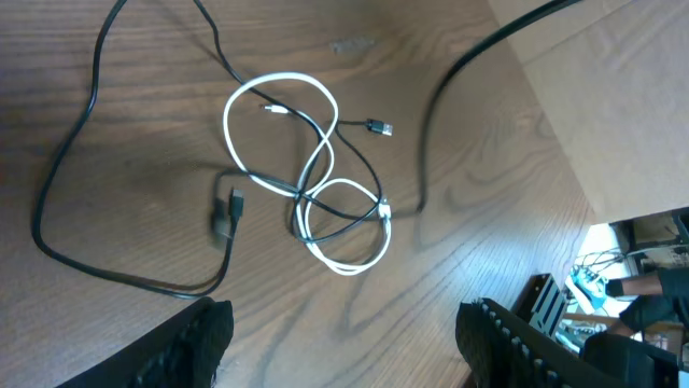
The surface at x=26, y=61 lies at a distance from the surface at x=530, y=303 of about 61.0 centimeters.
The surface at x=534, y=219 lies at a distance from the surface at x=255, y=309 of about 53.4 centimeters.
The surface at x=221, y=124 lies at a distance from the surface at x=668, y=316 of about 205.6 centimeters.
